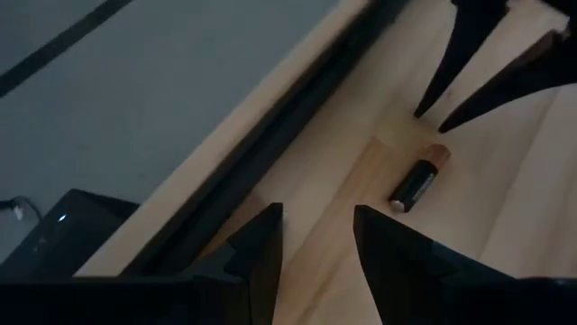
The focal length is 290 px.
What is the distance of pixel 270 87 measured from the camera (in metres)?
0.172

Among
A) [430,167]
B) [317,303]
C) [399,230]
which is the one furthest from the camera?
[430,167]

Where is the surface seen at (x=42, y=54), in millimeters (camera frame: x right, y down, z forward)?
(-901, -402, 1050)

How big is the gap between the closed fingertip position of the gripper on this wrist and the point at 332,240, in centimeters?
6.1

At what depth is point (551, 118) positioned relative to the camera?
0.207 metres

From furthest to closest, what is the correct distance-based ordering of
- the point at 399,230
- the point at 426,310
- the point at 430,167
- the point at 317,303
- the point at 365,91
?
1. the point at 365,91
2. the point at 430,167
3. the point at 317,303
4. the point at 399,230
5. the point at 426,310

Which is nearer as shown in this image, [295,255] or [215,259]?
[215,259]

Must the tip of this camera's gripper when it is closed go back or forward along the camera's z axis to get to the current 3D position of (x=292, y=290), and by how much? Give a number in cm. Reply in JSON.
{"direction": "forward", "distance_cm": 4.4}

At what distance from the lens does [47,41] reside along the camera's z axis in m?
1.071

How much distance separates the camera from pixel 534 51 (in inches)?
5.67

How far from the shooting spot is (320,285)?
6.15 inches

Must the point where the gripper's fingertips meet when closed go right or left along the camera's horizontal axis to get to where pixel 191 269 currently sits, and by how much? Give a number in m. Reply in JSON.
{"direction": "left", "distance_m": 0.031}

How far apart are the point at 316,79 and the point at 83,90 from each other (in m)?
1.133

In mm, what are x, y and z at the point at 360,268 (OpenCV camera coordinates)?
(39, 57, 161)

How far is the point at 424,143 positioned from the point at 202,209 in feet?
0.470

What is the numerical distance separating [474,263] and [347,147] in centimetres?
12.4

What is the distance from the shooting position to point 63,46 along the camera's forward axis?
1063 millimetres

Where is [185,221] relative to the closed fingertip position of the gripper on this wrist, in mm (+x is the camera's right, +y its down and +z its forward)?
(-62, 8, 33)

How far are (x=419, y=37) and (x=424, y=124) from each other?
7.2 centimetres

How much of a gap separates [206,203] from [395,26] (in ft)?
0.611

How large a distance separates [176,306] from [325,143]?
0.154 m

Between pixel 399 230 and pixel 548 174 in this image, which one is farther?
pixel 548 174

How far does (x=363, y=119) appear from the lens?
0.622ft

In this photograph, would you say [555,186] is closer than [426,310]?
No

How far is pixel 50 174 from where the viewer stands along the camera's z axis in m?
0.914

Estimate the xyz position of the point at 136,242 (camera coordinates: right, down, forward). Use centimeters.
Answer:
(-7.4, 3.7, 14.0)

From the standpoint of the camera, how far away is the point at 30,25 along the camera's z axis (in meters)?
1.090
